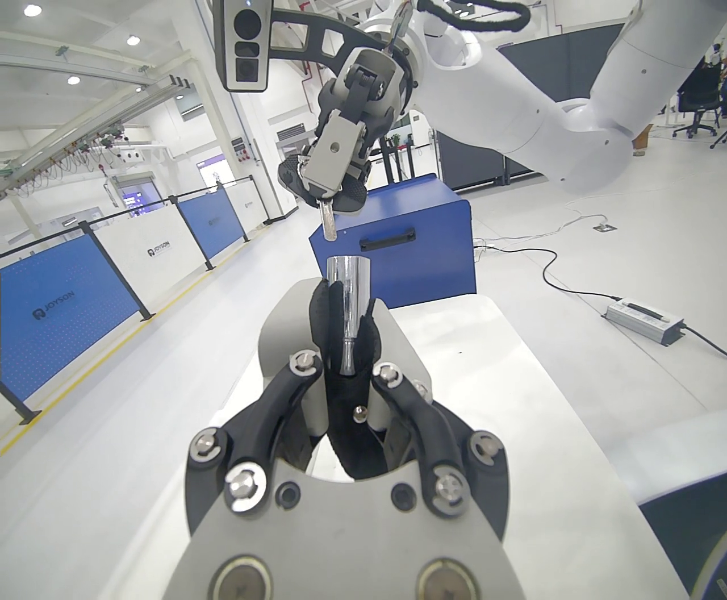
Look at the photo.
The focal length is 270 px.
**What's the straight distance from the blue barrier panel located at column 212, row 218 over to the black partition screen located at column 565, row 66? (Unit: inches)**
207.6

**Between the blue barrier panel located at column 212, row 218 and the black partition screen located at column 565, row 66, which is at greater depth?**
blue barrier panel

